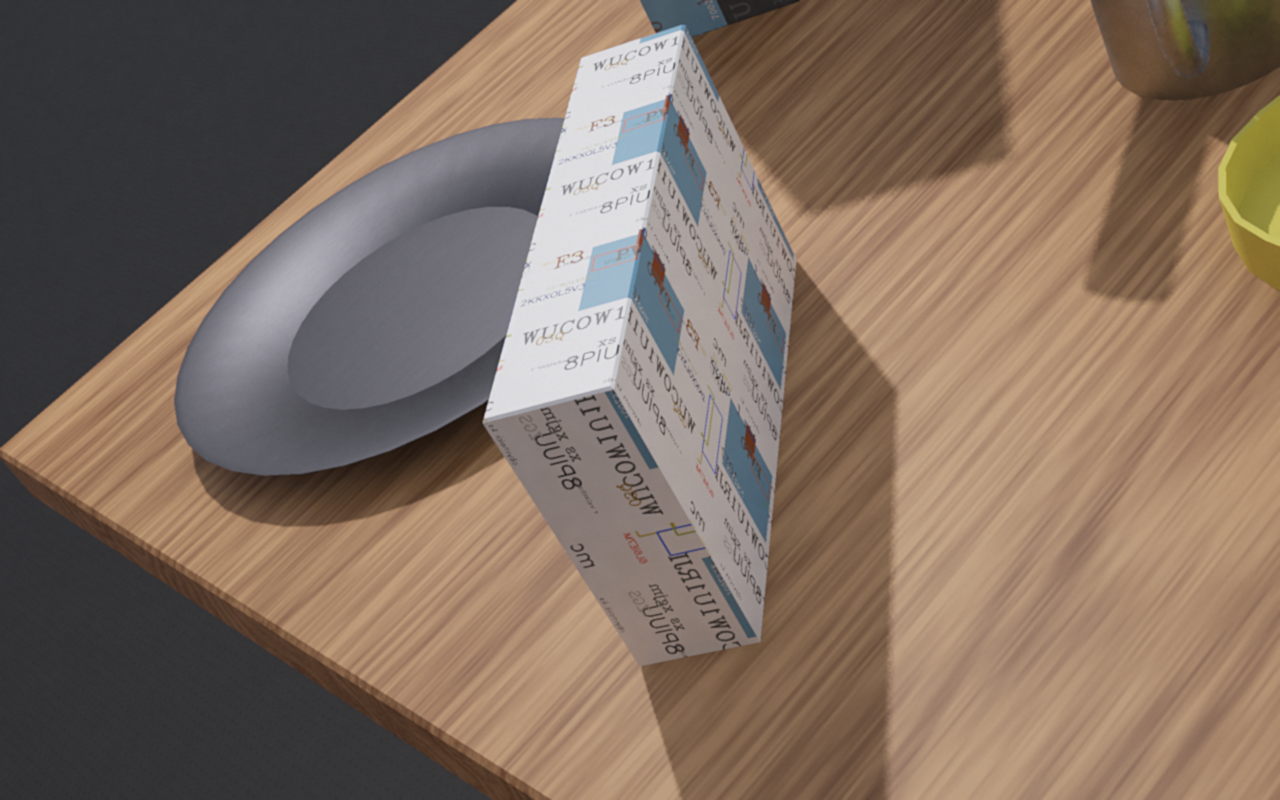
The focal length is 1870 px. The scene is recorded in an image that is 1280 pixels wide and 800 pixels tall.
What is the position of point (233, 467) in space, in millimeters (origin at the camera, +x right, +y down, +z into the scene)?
(-145, 24, 668)

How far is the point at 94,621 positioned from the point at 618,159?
1.39m

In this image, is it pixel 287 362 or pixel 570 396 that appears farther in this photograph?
pixel 287 362

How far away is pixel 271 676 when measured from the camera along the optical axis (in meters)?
1.62

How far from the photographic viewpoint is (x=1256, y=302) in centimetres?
53.2

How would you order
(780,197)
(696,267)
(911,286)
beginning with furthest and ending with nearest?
(780,197), (911,286), (696,267)

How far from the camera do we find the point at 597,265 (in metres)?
0.50

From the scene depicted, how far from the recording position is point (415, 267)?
0.74 metres

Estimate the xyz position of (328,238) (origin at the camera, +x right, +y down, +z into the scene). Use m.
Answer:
(-0.129, -0.067, 0.777)

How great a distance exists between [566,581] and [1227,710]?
20.8cm

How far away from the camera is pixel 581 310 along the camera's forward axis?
489 millimetres

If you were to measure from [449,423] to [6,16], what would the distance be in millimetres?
2972

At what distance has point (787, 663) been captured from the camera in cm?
50.5

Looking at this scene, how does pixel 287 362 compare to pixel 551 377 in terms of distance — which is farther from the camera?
pixel 287 362

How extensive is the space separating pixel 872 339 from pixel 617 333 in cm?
14.3

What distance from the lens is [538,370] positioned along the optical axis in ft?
1.56

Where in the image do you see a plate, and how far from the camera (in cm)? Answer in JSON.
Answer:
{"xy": [371, 309], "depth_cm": 73.3}

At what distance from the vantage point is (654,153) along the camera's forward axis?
21.01 inches
